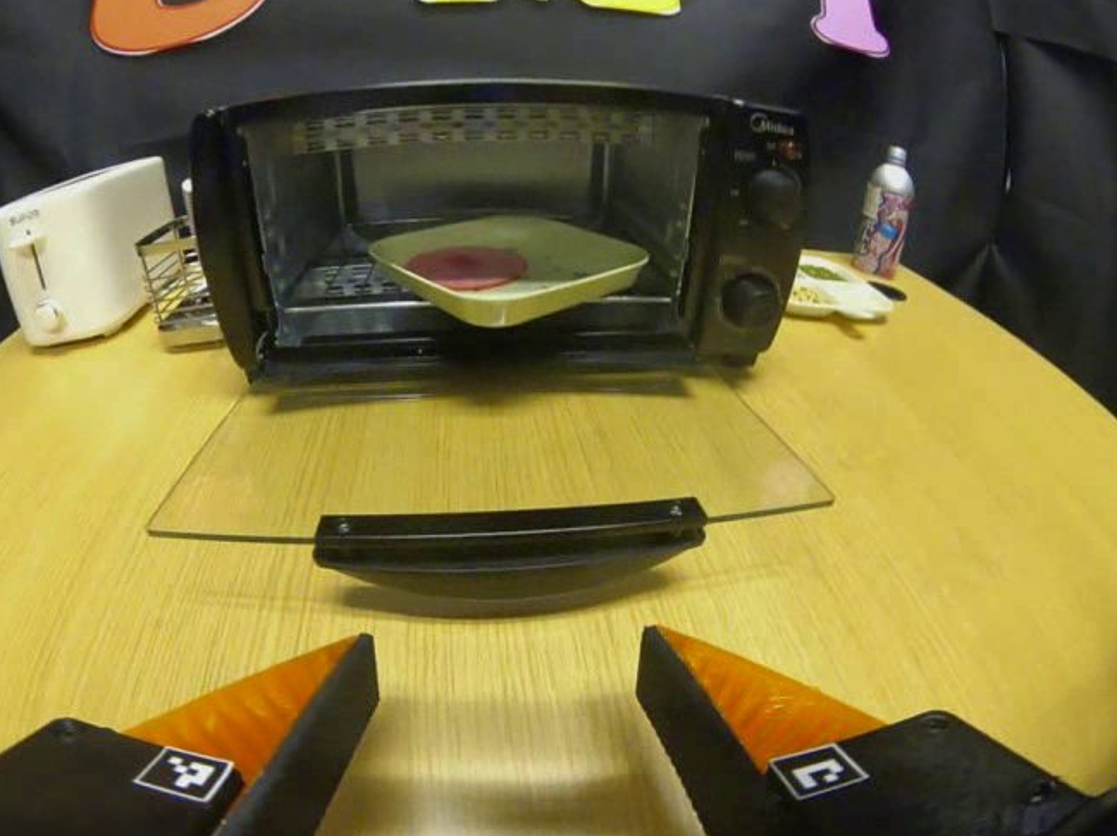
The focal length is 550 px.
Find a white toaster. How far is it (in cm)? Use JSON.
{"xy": [71, 227], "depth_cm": 30.1}
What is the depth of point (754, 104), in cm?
22.1
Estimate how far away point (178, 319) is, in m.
0.35
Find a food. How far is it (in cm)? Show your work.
Location: (453, 267)
Endpoints: (408, 268), (527, 268)
Size in the image = 527 - 408 = 119 px
True size ≈ 7.0 cm
Distance = focal length · true size / size in the image = 550 · 7.0 / 119 = 32.4 cm
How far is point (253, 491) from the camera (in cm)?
23.8
